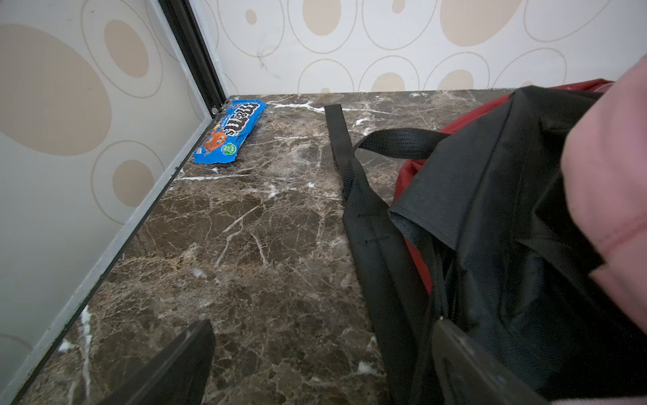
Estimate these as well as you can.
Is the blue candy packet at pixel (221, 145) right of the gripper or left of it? Left, I think.
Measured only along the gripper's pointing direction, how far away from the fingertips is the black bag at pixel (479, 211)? The black bag at pixel (479, 211): 2.4 in.
